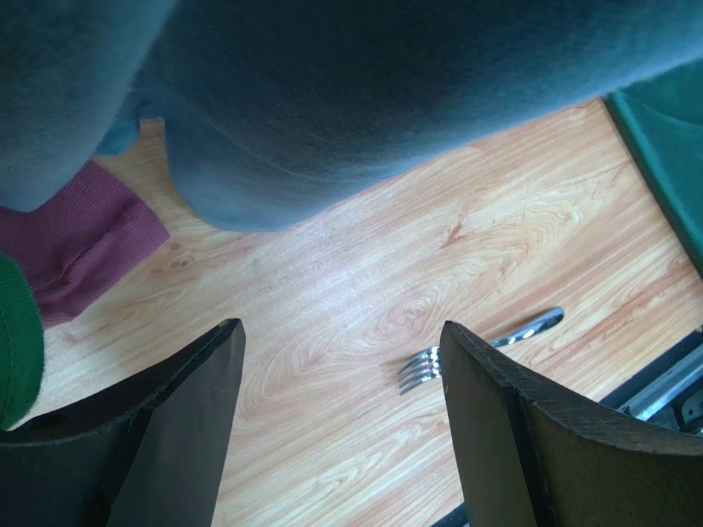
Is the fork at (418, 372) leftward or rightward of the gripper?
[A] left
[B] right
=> B
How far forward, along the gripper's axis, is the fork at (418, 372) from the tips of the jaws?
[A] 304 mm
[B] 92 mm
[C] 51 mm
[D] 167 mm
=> B
